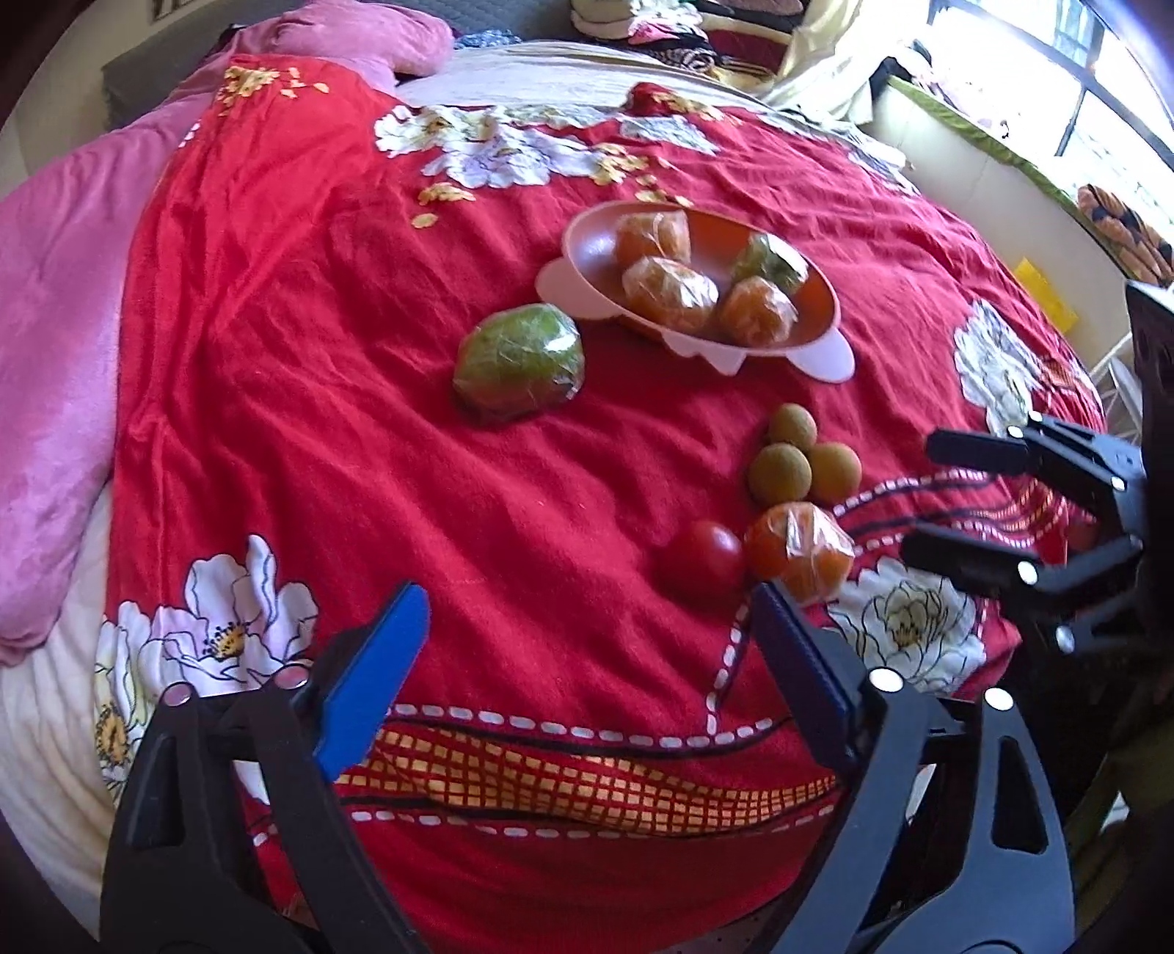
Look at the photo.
- What is the true 3D distance from the red floral bedspread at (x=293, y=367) to the wrapped orange at (x=800, y=551)? Use a full sentence.
- Going straight from the red floral bedspread to the wrapped orange covers 22.9 cm.
- Does the wrapped green fruit fit in 10 cm of space side to side? (yes/no)
- Yes
- Which of the red floral bedspread and the wrapped orange is at the greater distance from the camera? Use a full sentence.
- Comparing the red floral bedspread with the wrapped orange, the object at greater depth is the red floral bedspread.
- Which object, the pink bowl or the wrapped green fruit, has more distance to the camera? Use a full sentence.
- Out of the pink bowl and the wrapped green fruit, the one further from the camera is the pink bowl.
- How far is the red tomato from me, looking through this camera? Use a full sentence.
- Looking through the camera, the red tomato is about 14.5 cm away.
